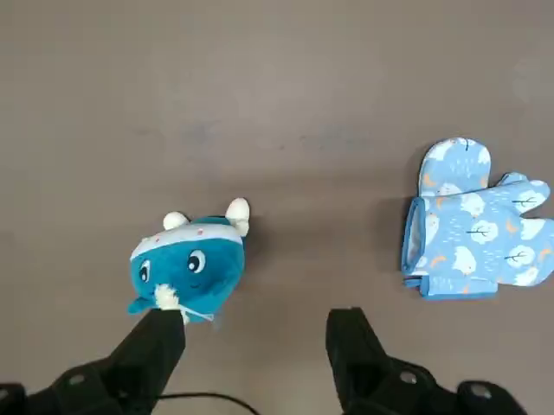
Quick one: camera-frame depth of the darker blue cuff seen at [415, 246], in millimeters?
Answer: roughly 519 mm
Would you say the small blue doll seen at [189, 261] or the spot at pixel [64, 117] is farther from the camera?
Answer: the spot at pixel [64, 117]
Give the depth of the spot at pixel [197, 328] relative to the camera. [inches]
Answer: roughly 22.8 in
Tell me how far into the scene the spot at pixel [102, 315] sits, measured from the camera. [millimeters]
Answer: roughly 571 mm
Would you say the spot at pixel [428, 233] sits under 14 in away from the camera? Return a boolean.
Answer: false
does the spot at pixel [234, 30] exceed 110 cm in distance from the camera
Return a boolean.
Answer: false
